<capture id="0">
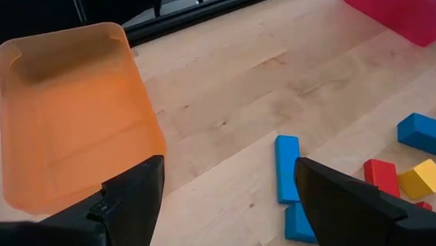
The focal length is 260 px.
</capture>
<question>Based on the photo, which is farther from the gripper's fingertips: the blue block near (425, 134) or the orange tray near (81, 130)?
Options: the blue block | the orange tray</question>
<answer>the blue block</answer>
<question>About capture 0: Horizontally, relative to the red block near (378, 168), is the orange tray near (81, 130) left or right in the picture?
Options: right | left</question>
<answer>left</answer>
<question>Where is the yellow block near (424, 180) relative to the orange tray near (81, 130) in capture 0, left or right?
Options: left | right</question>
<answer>right</answer>
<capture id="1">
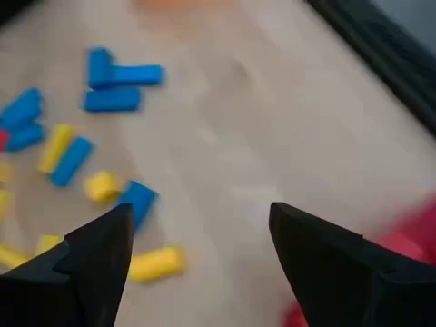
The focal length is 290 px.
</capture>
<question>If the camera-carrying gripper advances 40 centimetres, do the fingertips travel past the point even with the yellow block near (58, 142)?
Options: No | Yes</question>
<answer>Yes</answer>
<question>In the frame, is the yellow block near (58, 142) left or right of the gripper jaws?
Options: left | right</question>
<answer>left</answer>
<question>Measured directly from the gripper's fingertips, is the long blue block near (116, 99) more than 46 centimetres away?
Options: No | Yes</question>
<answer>No</answer>
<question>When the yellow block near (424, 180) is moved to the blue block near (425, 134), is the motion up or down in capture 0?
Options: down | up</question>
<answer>up</answer>
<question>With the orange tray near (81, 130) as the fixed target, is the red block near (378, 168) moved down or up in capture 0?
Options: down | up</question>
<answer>up</answer>
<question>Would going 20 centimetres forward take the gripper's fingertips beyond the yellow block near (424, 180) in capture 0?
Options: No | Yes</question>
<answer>Yes</answer>
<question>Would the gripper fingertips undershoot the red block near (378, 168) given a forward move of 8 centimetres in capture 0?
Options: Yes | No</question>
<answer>Yes</answer>
